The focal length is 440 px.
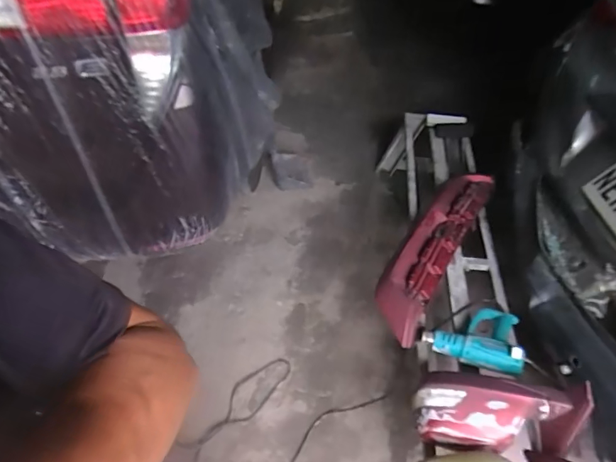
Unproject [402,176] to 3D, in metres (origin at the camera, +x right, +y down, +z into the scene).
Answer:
(0.439, -0.255, 2.044)

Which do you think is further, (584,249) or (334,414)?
(334,414)

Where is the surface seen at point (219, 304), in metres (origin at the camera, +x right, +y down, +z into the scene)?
(-0.337, 0.282, 1.682)

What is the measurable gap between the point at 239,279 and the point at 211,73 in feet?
2.909

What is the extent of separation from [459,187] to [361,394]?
76.7 cm

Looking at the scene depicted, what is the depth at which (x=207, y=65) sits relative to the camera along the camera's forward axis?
3.503 feet

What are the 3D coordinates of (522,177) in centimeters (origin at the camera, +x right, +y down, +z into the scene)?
(70.0, -17.3, 143.7)

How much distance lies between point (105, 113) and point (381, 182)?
124.8 cm

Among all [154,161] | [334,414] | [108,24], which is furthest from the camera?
[334,414]

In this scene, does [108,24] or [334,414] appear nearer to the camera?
[108,24]

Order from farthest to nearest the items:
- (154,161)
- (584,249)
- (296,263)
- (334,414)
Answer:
(296,263) → (334,414) → (584,249) → (154,161)

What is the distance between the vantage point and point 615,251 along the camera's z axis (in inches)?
44.57

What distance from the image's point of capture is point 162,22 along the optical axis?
93.4cm

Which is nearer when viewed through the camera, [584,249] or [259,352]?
[584,249]

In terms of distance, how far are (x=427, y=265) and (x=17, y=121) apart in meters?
1.080

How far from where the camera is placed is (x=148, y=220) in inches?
45.49

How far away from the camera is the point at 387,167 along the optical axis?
206.6 cm

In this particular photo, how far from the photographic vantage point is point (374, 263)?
1727mm

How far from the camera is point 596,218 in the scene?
1.177 metres

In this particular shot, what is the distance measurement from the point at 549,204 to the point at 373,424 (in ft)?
2.792

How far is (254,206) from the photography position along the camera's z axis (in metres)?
2.029

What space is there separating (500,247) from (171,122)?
1107 mm

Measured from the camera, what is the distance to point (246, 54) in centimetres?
117.8
